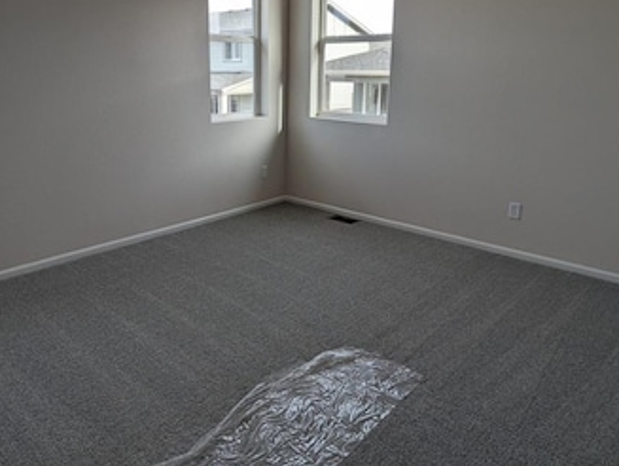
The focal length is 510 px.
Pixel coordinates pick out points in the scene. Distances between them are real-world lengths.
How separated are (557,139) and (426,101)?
37.7 inches

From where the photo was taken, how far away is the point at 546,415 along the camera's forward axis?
2182 millimetres

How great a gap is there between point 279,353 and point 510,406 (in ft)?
3.32

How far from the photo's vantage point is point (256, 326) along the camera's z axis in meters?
2.75

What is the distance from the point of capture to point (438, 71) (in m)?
3.82

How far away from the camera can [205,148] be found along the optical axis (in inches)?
165

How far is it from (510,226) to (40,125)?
331cm

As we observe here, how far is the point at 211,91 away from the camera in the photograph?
4.12 m

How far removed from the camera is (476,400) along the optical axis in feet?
7.37

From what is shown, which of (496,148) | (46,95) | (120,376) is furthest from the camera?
(496,148)

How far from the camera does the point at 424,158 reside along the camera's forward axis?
4.05 m

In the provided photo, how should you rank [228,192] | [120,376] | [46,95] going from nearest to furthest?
[120,376] → [46,95] → [228,192]

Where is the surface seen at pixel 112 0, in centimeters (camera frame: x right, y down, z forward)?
(-136, -160, 325)

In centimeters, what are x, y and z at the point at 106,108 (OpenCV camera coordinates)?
(-144, -89, 342)

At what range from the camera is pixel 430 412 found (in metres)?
2.16

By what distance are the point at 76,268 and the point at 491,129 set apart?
3059 millimetres

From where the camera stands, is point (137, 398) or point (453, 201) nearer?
point (137, 398)

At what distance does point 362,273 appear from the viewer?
3.46m

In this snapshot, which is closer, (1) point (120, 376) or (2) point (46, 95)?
(1) point (120, 376)

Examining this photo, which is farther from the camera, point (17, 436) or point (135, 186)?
point (135, 186)

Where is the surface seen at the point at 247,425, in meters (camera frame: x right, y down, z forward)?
(-0.25, 0.73, 2.02)

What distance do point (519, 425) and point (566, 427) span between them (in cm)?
18

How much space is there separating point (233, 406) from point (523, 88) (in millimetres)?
2794
